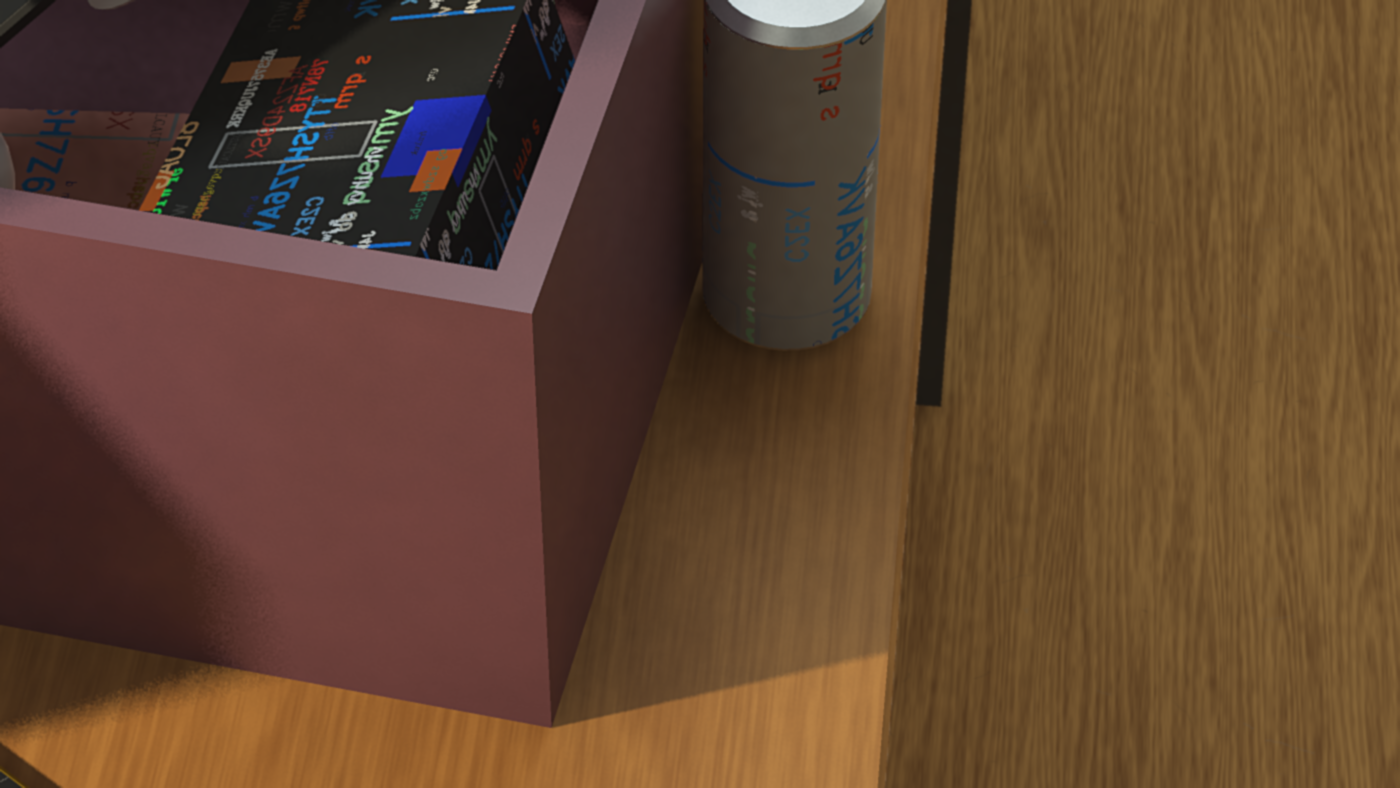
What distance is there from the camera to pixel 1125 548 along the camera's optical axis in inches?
79.87

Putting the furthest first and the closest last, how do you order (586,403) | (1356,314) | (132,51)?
(1356,314) > (132,51) > (586,403)

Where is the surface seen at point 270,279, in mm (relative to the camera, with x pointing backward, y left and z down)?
(-907, 108, -29)

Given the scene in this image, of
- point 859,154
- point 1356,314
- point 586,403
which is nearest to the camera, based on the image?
point 586,403

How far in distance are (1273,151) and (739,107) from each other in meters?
1.254

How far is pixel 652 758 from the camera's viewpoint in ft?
3.320

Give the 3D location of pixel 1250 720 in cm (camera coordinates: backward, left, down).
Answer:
(-194.7, -29.8, 17.7)

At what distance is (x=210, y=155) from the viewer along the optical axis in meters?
1.042

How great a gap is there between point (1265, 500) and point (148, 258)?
1236 mm

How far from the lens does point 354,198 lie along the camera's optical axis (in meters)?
1.005

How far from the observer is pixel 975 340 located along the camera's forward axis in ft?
7.012

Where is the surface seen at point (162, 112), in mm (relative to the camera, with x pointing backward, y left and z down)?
(-1186, 177, -93)

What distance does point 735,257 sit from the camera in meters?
1.090

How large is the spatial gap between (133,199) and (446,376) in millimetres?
248

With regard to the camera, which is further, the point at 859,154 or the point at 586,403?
the point at 859,154

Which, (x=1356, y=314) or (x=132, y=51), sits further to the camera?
(x=1356, y=314)

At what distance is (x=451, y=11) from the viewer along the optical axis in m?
1.065

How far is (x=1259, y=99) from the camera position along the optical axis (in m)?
2.280

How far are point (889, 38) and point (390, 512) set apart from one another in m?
0.329

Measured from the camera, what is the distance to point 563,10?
1213 millimetres

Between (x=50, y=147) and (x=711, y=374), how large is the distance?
22.7cm

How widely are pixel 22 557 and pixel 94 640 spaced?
1.46 inches

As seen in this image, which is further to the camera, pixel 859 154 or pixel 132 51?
pixel 132 51
